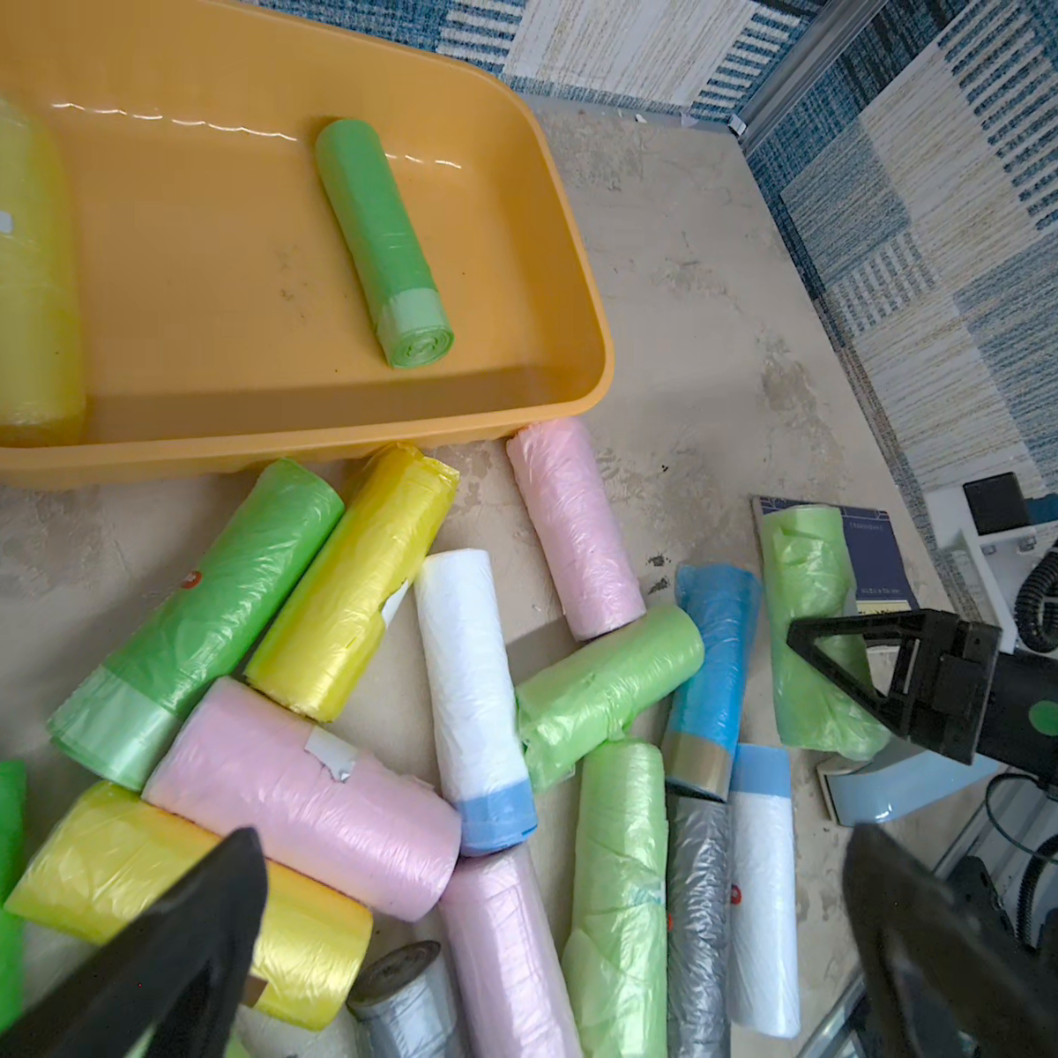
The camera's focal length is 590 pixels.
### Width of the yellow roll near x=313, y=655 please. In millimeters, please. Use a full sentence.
Side to side, the width of the yellow roll near x=313, y=655 is about 40 mm.

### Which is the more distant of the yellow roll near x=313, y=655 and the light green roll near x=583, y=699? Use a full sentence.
Of the yellow roll near x=313, y=655 and the light green roll near x=583, y=699, the one sitting further away is the light green roll.

